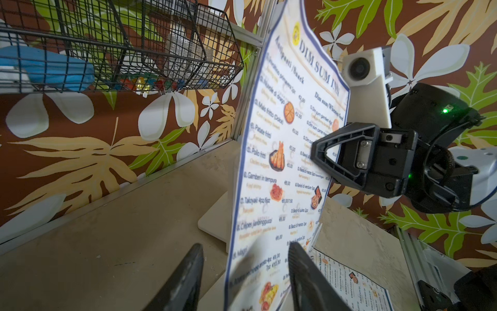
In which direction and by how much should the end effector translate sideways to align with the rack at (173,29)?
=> Roughly 6 inches left.
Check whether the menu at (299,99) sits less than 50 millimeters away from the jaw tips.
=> no
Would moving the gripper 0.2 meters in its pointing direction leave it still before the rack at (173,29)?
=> yes
